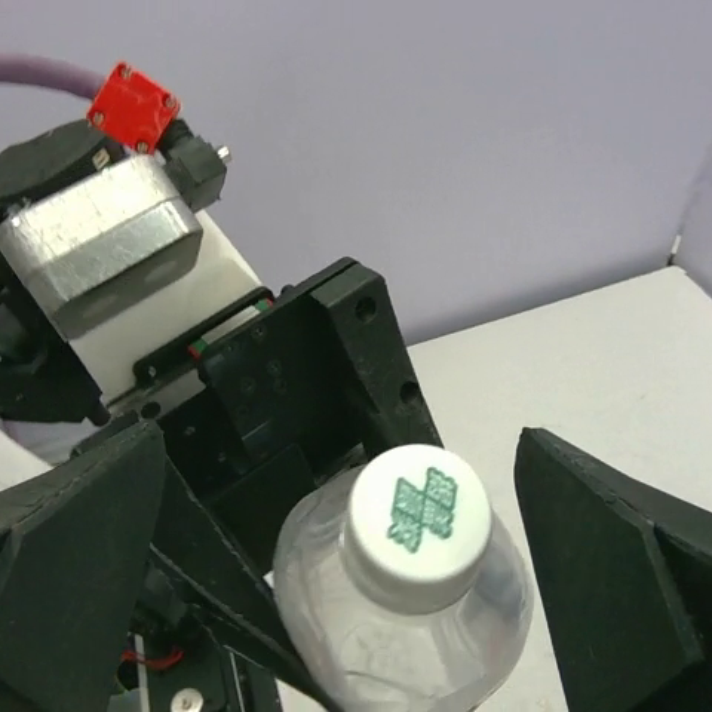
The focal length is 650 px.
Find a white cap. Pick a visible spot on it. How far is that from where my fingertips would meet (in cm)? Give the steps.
Where the fingertips would meet: at (338, 434), depth ≈ 14.9 cm
White cap: at (419, 508), depth ≈ 12.7 cm
Ahead = object depth − fingertip depth = 12.7 − 14.9 = -2.2 cm
Right of the fingertips ≈ 1.6 cm
Down from the fingertips ≈ 1.2 cm
Total distance = √(ahead² + right² + down²) = √((-2.2)² + 1.6² + 1.2²) = 3.0 cm
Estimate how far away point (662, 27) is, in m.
0.69
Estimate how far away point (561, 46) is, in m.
0.66
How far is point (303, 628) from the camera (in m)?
0.16
